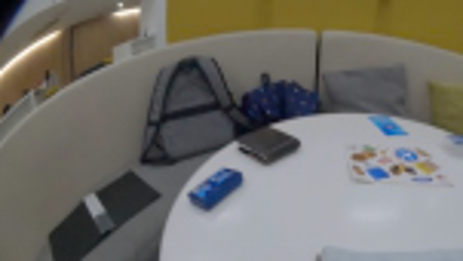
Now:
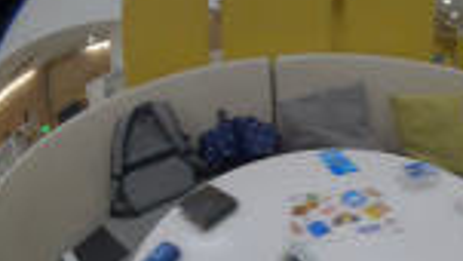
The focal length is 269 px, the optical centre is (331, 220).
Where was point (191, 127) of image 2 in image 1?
[235, 86]
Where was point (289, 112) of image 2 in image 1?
[332, 83]
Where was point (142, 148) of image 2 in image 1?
[184, 100]
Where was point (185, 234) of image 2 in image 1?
[246, 165]
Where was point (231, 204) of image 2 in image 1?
[293, 143]
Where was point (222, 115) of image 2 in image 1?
[265, 78]
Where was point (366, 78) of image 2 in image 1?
[407, 62]
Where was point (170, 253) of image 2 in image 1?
[231, 178]
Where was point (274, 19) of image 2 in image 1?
out of view
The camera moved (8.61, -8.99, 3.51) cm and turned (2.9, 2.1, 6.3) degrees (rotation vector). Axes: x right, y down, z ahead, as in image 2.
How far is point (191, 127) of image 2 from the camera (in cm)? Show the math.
In image 1: (235, 86)
Lens distortion: too large to triangulate
Depth: about 109.9 cm
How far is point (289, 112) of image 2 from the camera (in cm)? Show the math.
In image 1: (332, 83)
Lens distortion: too large to triangulate
Depth: about 115.2 cm
